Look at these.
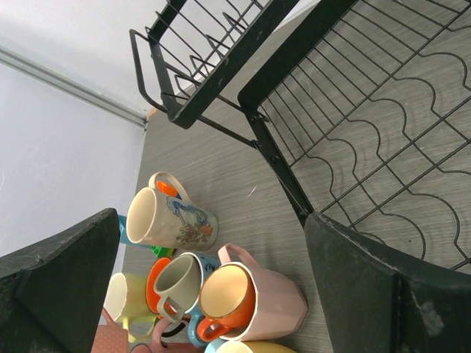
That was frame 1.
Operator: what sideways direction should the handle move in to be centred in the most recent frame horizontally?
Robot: right
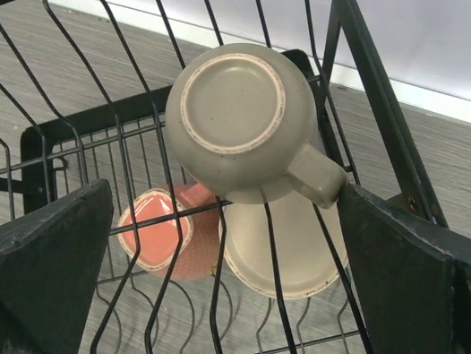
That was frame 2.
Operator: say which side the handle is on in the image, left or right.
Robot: right
